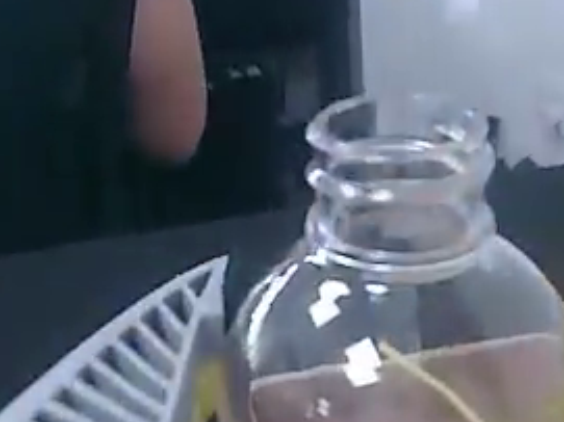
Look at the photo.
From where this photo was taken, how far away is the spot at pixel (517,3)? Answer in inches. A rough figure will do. 62 inches.
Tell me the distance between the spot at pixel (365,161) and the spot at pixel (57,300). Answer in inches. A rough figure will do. 14 inches.
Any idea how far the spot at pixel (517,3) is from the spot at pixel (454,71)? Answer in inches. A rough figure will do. 10 inches.
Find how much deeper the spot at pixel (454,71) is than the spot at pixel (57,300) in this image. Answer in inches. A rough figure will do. 54 inches.
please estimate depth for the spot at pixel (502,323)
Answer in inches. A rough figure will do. 4 inches.
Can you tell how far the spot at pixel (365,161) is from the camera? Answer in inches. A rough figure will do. 4 inches.
